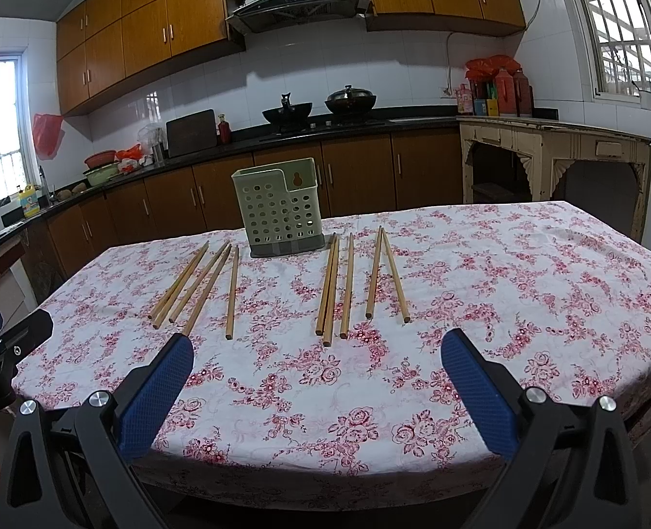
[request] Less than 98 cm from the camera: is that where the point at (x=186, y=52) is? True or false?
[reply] false
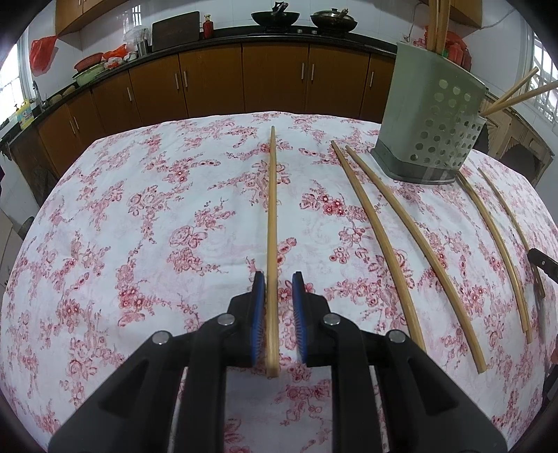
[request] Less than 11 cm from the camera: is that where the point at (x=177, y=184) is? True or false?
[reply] false
